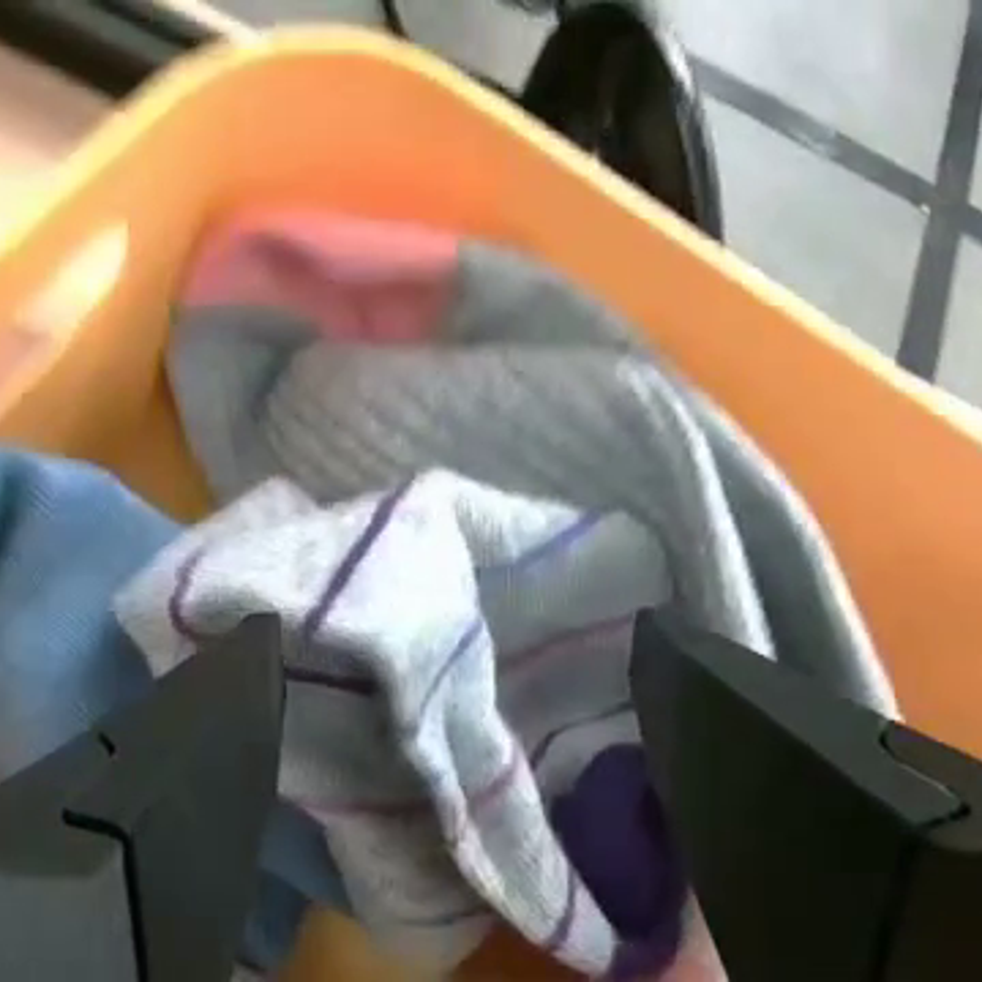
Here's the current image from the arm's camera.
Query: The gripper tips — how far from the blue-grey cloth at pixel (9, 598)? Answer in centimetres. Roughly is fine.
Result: 8
